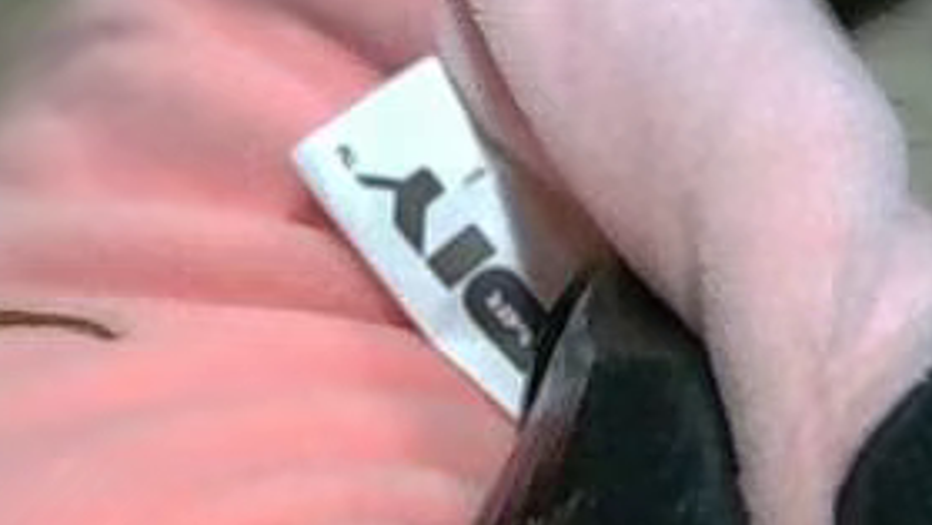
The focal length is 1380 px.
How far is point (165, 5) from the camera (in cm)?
13.8
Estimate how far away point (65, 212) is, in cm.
12.7
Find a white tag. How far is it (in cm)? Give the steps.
Location: (452, 225)
Endpoints: (391, 293), (529, 182)
Span in pixels = sqrt((529 - 391)^2 + (293 - 182)^2) = 177 px
Physical span: about 1.4 cm
Distance = focal length * physical span / span in pixels = 1380 * 1.4 / 177 = 10.9 cm
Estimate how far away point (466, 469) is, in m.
0.10
